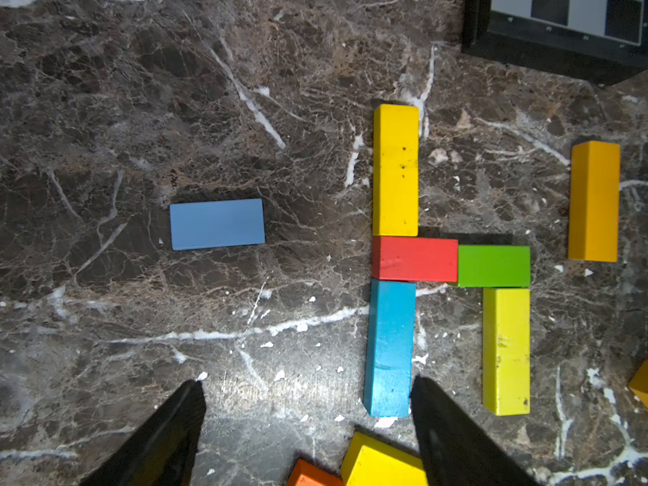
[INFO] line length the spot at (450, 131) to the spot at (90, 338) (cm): 30.1
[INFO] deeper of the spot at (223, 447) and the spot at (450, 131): spot at (450, 131)
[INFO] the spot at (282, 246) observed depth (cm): 20.0
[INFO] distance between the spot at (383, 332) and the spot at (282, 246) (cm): 9.2
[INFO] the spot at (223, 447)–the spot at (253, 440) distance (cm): 2.1
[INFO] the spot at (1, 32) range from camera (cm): 16.3
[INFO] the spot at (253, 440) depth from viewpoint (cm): 19.5
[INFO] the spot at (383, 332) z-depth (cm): 19.8
